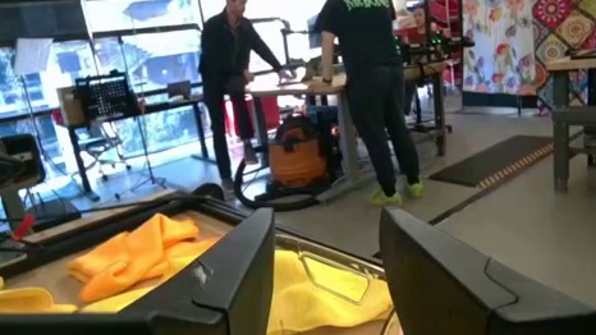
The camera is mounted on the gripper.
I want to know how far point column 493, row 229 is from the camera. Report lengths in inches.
90.2
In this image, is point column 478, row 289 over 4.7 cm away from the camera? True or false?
True
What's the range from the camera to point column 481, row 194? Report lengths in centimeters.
275.1
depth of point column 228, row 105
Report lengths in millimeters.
3746
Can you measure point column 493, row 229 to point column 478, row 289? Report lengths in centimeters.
247.9
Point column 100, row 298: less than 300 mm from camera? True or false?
False
